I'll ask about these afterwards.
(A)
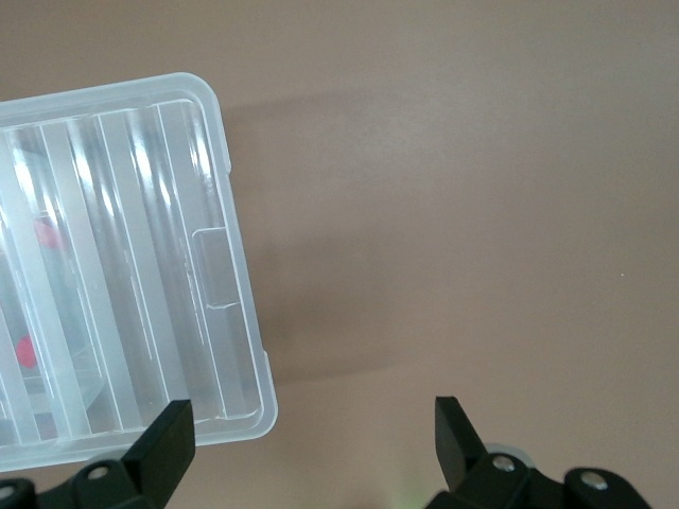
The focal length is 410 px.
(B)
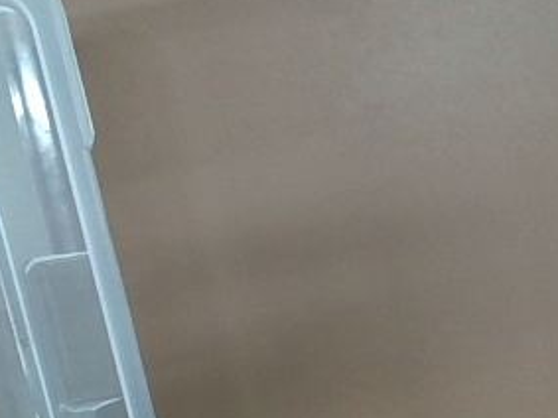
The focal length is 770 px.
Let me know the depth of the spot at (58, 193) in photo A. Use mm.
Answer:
approx. 421 millimetres
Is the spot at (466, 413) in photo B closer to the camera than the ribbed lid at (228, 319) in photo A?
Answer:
no
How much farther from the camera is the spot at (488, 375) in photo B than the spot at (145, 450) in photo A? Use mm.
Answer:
463 millimetres
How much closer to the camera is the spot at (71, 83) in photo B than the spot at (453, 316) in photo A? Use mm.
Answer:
237 millimetres
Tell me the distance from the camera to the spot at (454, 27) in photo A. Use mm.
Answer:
approx. 557 millimetres
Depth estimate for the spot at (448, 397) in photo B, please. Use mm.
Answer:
approx. 583 millimetres
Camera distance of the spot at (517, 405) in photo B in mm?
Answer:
approx. 578 millimetres
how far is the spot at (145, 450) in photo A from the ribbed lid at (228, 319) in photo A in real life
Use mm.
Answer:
approx. 327 millimetres
